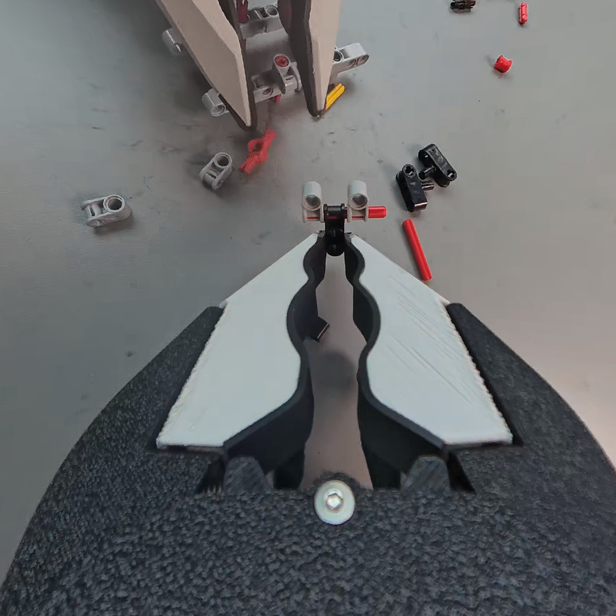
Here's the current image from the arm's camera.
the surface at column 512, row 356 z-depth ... 78 mm
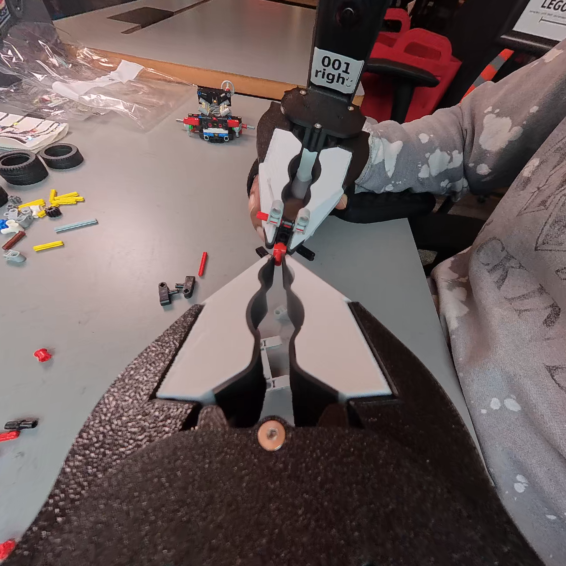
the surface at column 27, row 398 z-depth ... 169 mm
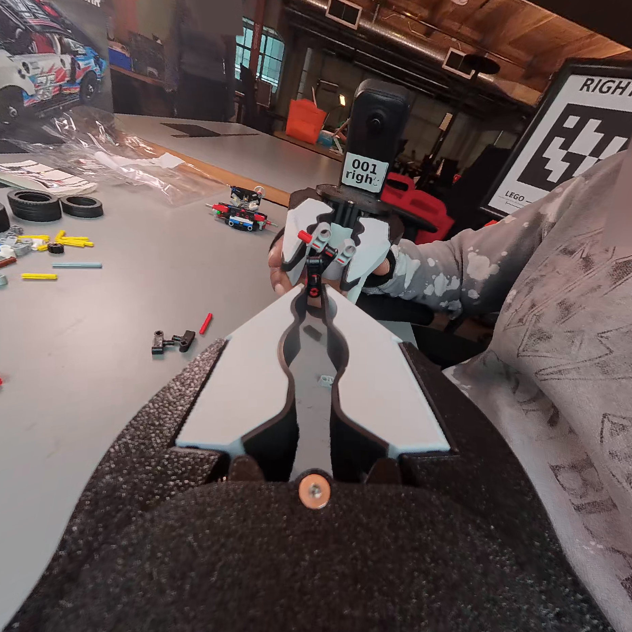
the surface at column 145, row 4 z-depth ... 2839 mm
